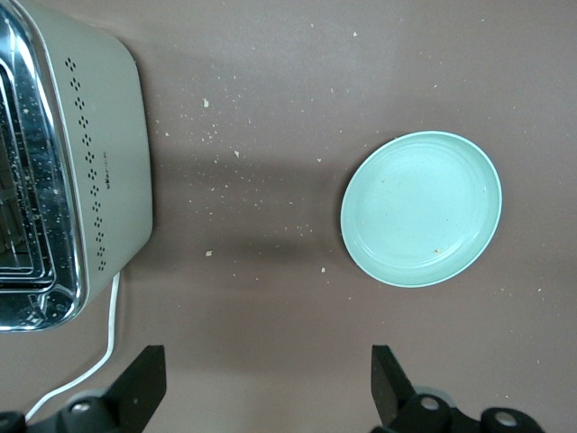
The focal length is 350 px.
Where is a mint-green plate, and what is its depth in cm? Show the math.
Location: (421, 209)
Endpoints: (362, 268), (480, 149)
Size in the image = sqrt((480 - 362)^2 + (268 - 149)^2) = 168 px
Real size: about 19.9 cm
Distance from the camera = focal length * real size / size in the image = 350 * 19.9 / 168 = 41.5 cm
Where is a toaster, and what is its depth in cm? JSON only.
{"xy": [77, 194], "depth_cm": 25.1}
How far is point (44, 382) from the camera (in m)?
0.51
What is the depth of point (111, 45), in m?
0.32
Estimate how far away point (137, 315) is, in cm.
47.9
